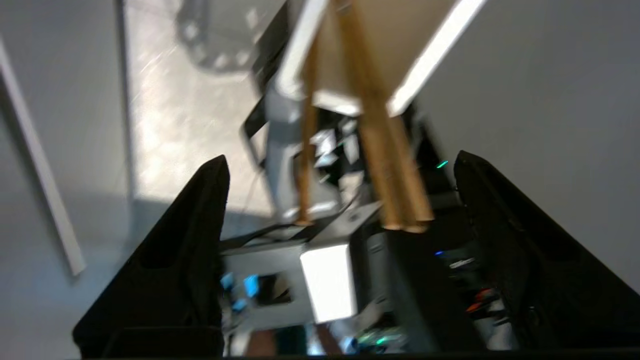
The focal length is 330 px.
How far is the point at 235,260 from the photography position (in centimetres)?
39.4

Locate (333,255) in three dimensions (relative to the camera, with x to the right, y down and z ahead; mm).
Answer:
(16, 78, 362)

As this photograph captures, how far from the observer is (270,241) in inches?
15.37

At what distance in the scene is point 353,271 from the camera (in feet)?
1.24

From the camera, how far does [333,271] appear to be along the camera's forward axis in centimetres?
37.5

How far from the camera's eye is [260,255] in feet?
1.27

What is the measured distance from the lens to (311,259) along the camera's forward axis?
36.9 centimetres

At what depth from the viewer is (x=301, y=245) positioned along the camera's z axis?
1.214 ft

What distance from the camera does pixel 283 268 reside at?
390mm

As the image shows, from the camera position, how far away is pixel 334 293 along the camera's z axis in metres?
0.40
